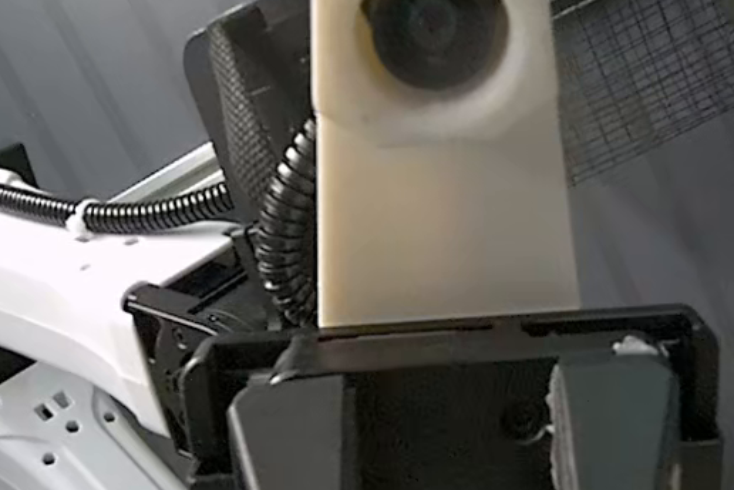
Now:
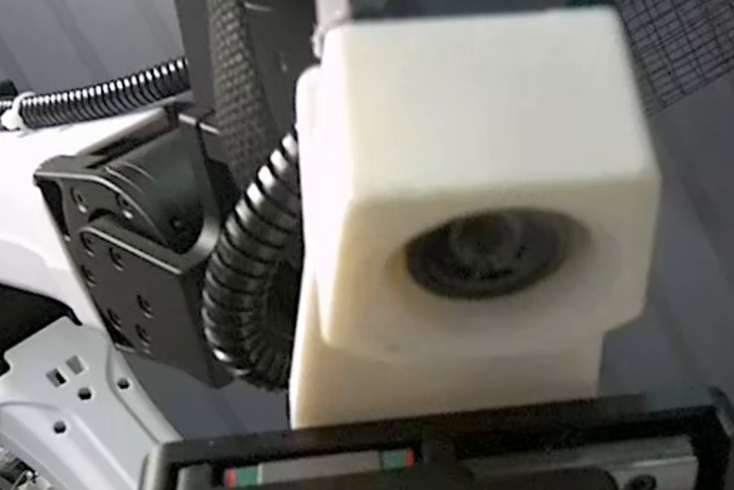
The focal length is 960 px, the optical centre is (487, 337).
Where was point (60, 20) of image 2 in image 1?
[58, 27]
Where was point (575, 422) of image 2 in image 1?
moved
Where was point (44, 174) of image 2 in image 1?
moved
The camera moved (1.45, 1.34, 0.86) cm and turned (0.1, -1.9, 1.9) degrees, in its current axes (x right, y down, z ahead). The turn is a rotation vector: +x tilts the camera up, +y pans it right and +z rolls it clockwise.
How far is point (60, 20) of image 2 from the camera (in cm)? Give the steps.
Match in image 1: (58, 27)
Lens distortion: small, but non-square pixels can throw off triangulation
Estimated depth ≈ 68.5 cm
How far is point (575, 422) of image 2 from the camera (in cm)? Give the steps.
Match in image 1: it moved, so can't triangulate
Estimated depth ≈ 16.1 cm
